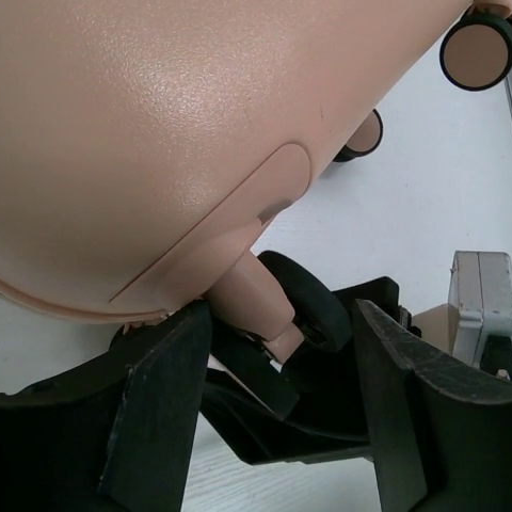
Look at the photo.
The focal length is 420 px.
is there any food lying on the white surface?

no, none in view

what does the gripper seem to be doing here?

it seems to be handling or fitting a caster wheel on the big beige plastic piece.

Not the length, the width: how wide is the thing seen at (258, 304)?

I'd estimate 2.0 centimeters.

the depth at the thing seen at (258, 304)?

Its depth is about 15.0 centimeters.

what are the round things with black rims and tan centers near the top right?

caster wheels

